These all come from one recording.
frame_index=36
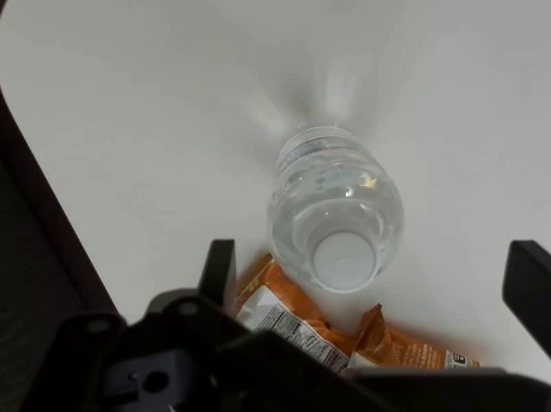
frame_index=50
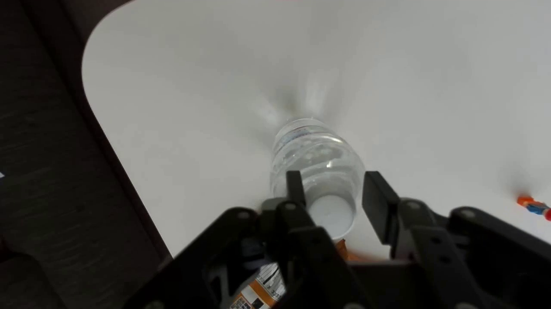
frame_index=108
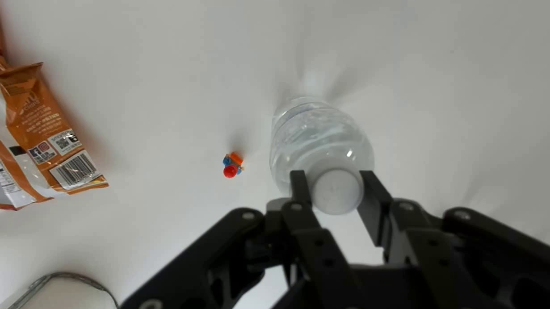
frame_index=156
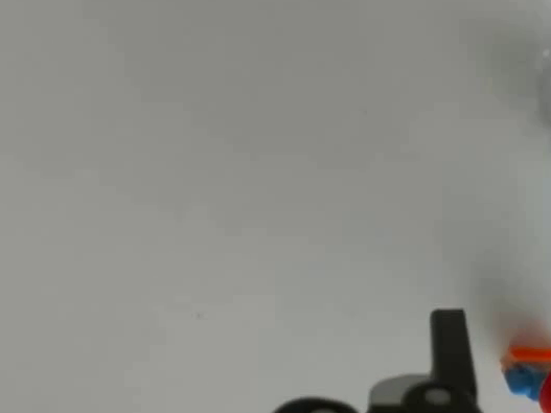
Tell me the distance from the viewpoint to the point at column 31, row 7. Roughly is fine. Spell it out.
twenty-three centimetres
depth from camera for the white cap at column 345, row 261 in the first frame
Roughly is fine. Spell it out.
eighteen centimetres
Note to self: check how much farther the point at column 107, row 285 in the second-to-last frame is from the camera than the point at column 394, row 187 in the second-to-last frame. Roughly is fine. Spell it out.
six centimetres
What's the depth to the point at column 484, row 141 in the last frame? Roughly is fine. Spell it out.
twenty-one centimetres
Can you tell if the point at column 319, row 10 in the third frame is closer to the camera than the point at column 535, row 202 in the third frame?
yes
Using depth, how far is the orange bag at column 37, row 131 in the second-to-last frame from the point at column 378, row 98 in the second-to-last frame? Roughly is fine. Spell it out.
thirty-four centimetres
